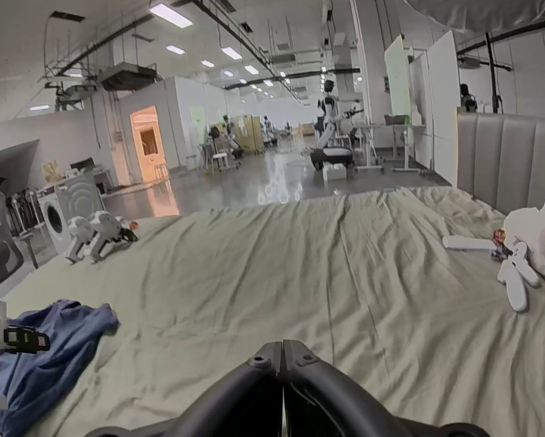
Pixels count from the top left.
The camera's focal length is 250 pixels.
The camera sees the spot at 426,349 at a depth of 0.29 meters.
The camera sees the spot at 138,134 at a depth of 6.88 meters.
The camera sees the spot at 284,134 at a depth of 7.14 meters.
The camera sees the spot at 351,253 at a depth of 0.60 meters.
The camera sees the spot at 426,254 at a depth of 0.53 meters.
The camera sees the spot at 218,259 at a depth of 0.69 meters.
